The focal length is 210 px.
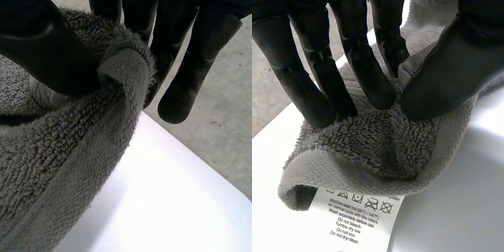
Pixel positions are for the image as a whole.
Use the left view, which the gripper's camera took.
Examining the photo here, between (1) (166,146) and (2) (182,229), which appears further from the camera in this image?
(1) (166,146)

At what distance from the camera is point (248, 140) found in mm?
589

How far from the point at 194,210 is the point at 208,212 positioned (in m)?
0.04

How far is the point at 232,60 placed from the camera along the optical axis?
21.80 inches

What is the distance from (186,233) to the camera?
369 mm

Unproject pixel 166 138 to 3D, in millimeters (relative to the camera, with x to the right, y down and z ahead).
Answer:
(114, 36, 598)

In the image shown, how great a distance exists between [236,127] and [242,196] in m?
0.20

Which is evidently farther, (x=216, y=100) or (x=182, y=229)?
(x=216, y=100)

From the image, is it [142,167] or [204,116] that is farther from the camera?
[204,116]

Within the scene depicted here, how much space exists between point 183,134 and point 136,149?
23.2 centimetres

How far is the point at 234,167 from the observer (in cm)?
61.8

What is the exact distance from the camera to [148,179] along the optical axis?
41.9 cm

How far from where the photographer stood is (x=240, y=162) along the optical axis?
61.0 cm

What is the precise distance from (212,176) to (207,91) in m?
0.24

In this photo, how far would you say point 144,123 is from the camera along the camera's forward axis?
0.59 m

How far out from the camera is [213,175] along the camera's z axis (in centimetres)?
59.8

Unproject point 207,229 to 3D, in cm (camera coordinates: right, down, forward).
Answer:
(15.5, 19.8, 40.7)

